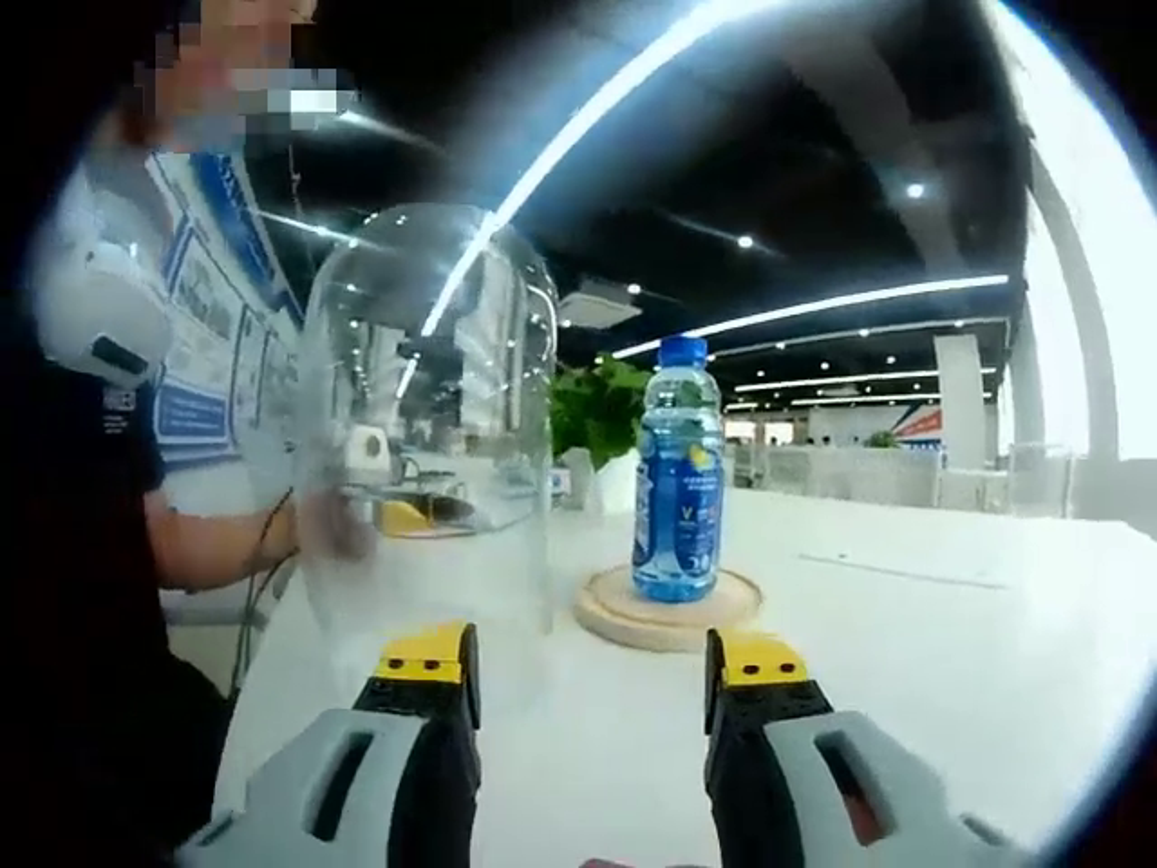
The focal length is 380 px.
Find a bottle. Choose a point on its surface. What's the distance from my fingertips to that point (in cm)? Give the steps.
Where the fingertips would meet: pixel (625, 599), depth ≈ 12.8 cm
Bottle: pixel (680, 438), depth ≈ 27.2 cm
Forward = object depth - fingertip depth = 27.2 - 12.8 = 14.4 cm
Right of the fingertips ≈ 5.2 cm
Down from the fingertips ≈ -5.9 cm
Distance = √(forward² + right² + down²) = √(14.4² + 5.2² + (-5.9)²) = 16.4 cm
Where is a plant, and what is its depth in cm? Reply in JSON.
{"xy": [597, 402], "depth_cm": 69.3}
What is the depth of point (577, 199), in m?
2.571
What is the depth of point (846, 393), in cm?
429.1
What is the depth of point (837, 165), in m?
1.704
